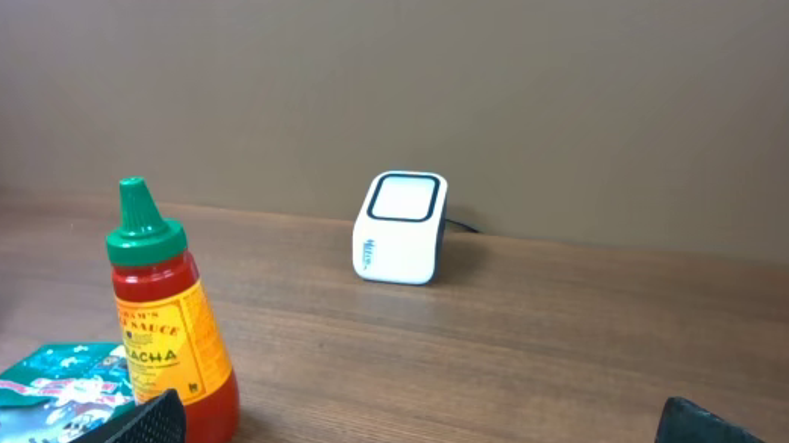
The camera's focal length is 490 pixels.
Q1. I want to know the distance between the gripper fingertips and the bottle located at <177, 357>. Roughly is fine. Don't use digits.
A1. Twenty-four centimetres.

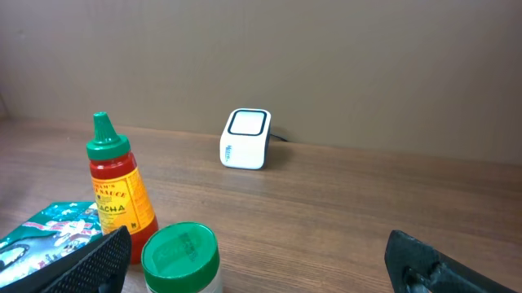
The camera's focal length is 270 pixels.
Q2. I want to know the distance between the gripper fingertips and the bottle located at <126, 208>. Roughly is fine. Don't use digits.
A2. Twenty-four centimetres.

